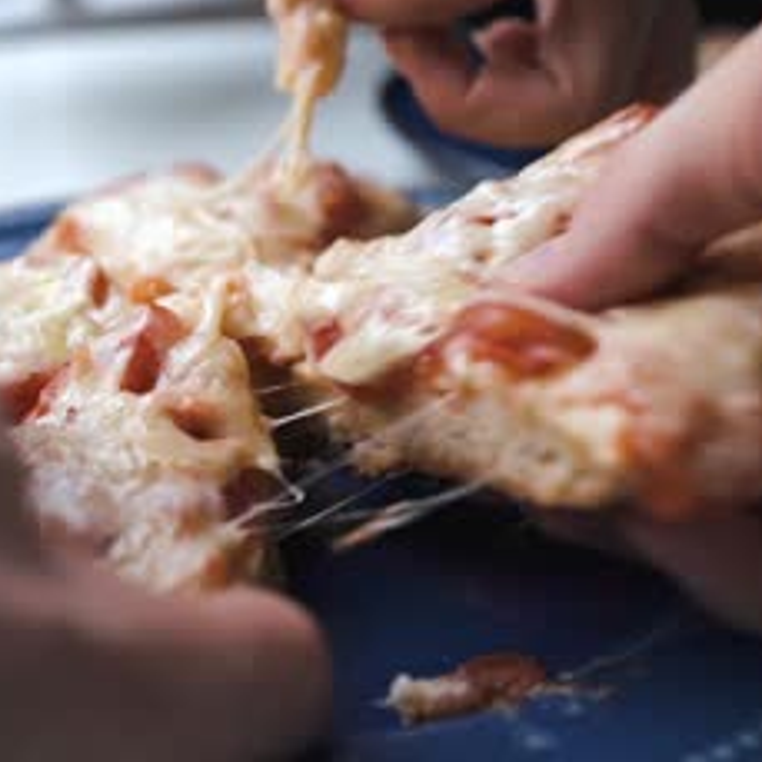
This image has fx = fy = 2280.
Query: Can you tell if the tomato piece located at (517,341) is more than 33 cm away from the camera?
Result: yes
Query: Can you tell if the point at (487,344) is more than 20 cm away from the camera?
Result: yes
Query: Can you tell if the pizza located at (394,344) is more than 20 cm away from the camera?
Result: yes
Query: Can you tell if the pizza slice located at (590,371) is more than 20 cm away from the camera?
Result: yes
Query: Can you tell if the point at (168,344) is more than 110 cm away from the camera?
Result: no
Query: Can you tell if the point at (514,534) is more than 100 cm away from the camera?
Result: no
